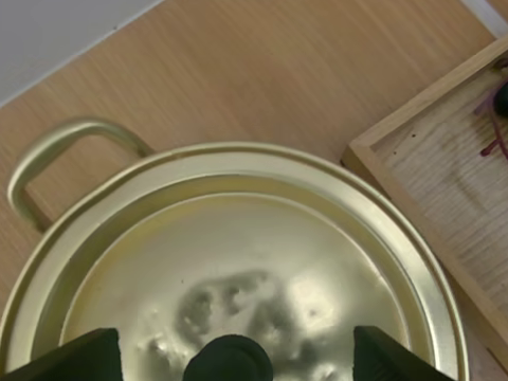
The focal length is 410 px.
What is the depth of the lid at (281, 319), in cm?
15.0
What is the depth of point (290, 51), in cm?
24.9
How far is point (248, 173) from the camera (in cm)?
16.0
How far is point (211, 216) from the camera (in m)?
0.16
